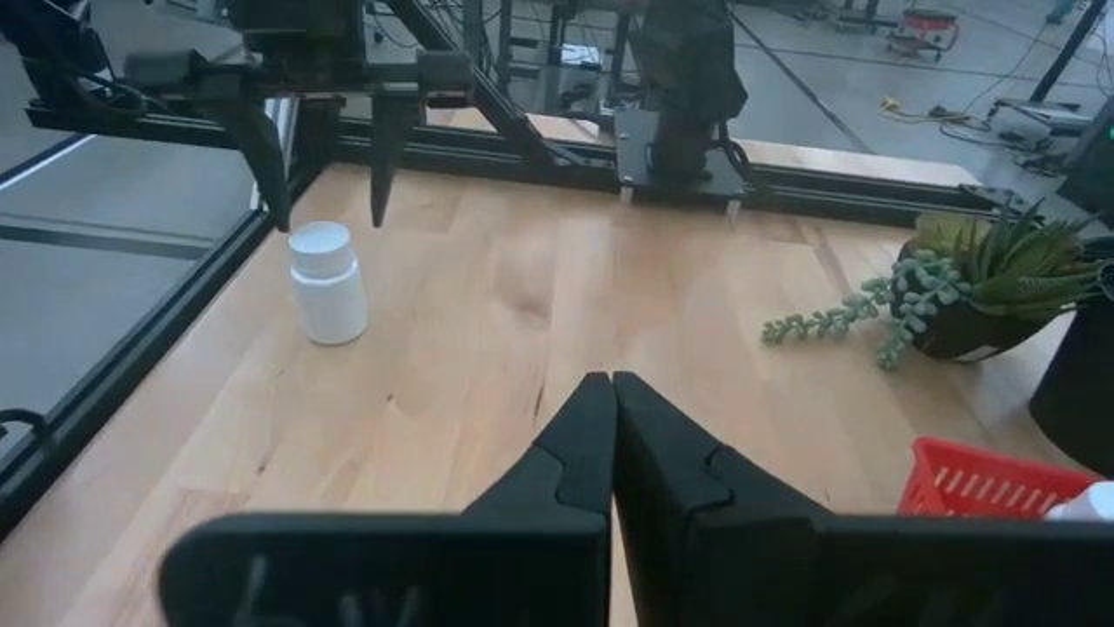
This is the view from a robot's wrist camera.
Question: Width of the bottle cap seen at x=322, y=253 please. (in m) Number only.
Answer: 0.031

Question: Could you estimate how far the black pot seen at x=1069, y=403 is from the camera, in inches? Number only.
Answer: 13.6

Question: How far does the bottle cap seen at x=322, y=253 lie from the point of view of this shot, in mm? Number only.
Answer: 324

